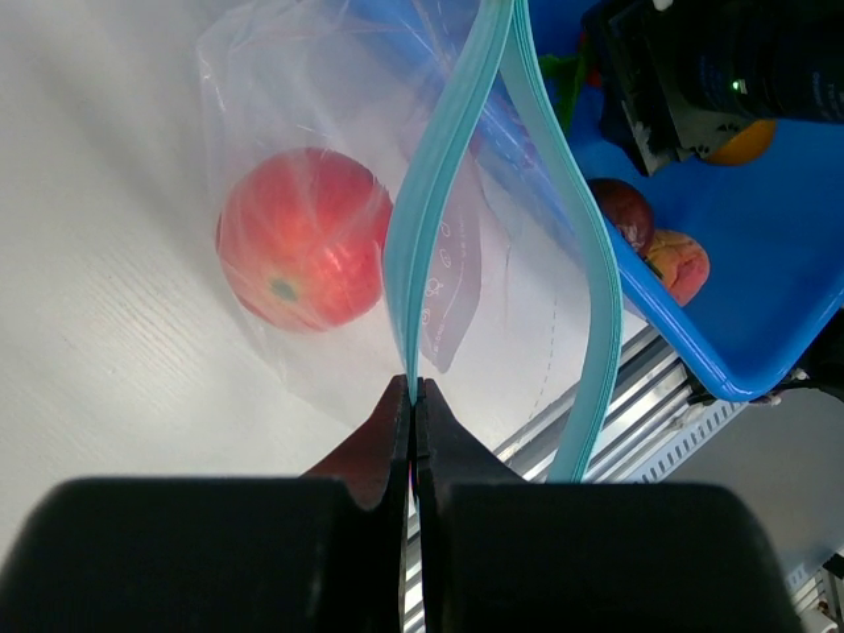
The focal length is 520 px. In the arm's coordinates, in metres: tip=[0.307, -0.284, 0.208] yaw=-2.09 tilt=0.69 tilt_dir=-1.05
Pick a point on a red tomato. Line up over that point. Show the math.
Red tomato: at (303, 255)
Going straight down, the gripper lands at: (335, 305)
Error right in the image ≈ -0.013 m
Error up in the image ≈ 0.024 m
Image right, in the arm's axes = (cos(yaw), sin(yaw)) = (cos(-2.09), sin(-2.09)) = (-0.496, -0.868)
Image up, in the arm's axes = (-sin(yaw), cos(yaw)) = (0.868, -0.496)
Move = error right × image right + error up × image up = -0.013 × (-0.496, -0.868) + 0.024 × (0.868, -0.496) = (0.027, -0.001) m
Goal = tip + move = (0.307, -0.284) + (0.027, -0.001) = (0.334, -0.285) m
Length of the move = √(0.027² + (-0.001)²) = 0.027 m
Lined up already (within 0.02 m)? 0.027 ≥ 0.02, so no
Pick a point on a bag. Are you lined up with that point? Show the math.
Bag: at (264, 106)
Going straight down, the gripper lands at: (335, 305)
Error right in the image ≈ -0.016 m
Error up in the image ≈ 0.094 m
Image right, in the arm's axes = (cos(yaw), sin(yaw)) = (cos(-2.09), sin(-2.09)) = (-0.496, -0.868)
Image up, in the arm's axes = (-sin(yaw), cos(yaw)) = (0.868, -0.496)
Move = error right × image right + error up × image up = -0.016 × (-0.496, -0.868) + 0.094 × (0.868, -0.496) = (0.090, -0.033) m
Goal = tip + move = (0.307, -0.284) + (0.090, -0.033) = (0.397, -0.317) m
Length of the move = √(0.090² + (-0.033)²) = 0.096 m
Lined up (within 0.02 m)? 0.096 ≥ 0.02, so no
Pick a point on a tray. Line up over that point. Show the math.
Tray: at (739, 331)
Going straight down, the gripper lands at: (335, 305)
Error right in the image ≈ 0.284 m
Error up in the image ≈ -0.044 m
Image right, in the arm's axes = (cos(yaw), sin(yaw)) = (cos(-2.09), sin(-2.09)) = (-0.496, -0.868)
Image up, in the arm's axes = (-sin(yaw), cos(yaw)) = (0.868, -0.496)
Move = error right × image right + error up × image up = 0.284 × (-0.496, -0.868) + (-0.044) × (0.868, -0.496) = (-0.179, -0.225) m
Goal = tip + move = (0.307, -0.284) + (-0.179, -0.225) = (0.128, -0.509) m
Length of the move = √((-0.179)² + (-0.225)²) = 0.288 m
Lined up already (within 0.02 m)? 0.288 ≥ 0.02, so no
